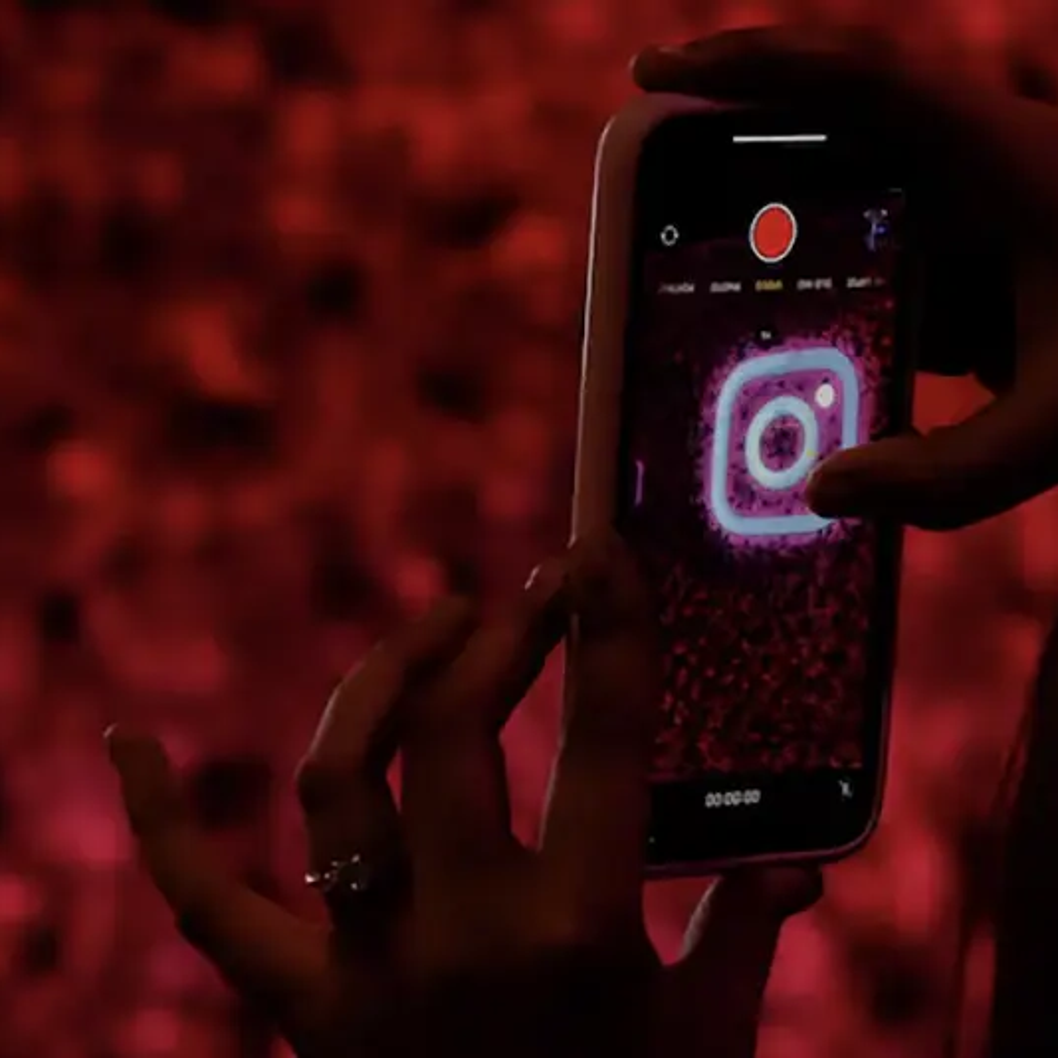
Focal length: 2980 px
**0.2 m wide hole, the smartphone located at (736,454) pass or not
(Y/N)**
Y.

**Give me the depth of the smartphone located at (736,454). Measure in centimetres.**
58.8

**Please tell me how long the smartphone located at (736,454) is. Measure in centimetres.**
14.9

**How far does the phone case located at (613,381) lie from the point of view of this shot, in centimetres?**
56.6

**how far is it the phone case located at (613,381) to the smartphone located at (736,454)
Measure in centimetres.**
3.5

